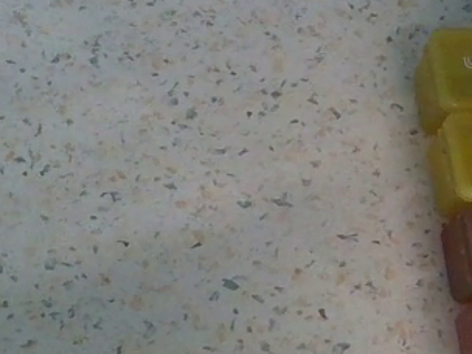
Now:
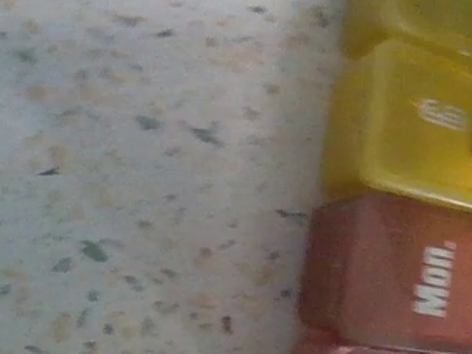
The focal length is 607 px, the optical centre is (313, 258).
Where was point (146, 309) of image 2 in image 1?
[269, 313]
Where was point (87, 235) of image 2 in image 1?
[224, 275]
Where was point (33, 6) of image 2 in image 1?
[169, 159]
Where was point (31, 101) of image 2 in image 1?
[179, 209]
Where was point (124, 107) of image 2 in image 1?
[229, 199]
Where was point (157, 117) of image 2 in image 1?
[249, 199]
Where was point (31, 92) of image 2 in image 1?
[178, 204]
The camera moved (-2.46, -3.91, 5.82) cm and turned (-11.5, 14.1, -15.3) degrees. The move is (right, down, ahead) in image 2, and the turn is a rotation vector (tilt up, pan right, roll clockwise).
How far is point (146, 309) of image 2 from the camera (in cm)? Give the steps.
Same point in image 1: (269, 313)
Lens distortion: small
With the camera's turn undone = (269, 313) rotated by (11.5, -14.1, 15.3) degrees = (117, 156)
Parallax in y = 156 − 309 = -153 px
Pixels from centre = 156 − 258 = -102 px
Depth = (focal length × move down − pixels from centre × move ahead) ÷ parallax = (607 × (-3.91) − (-102) × 5.82) ÷ (-153) = (-2373.37 − (-593.64)) ÷ (-153) = -1779.73 ÷ (-153) = 11.6 cm
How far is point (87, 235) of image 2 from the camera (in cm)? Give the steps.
Same point in image 1: (224, 275)
Lens distortion: small
With the camera's turn undone = (224, 275) rotated by (11.5, -14.1, 15.3) degrees = (76, 102)
Parallax in y = 102 − 235 = -133 px
Pixels from centre = 102 − 258 = -156 px
Depth = (focal length × move down − pixels from centre × move ahead) ÷ parallax = (607 × (-3.91) − (-156) × 5.82) ÷ (-133) = (-2373.37 − (-907.92)) ÷ (-133) = -1465.45 ÷ (-133) = 11.0 cm
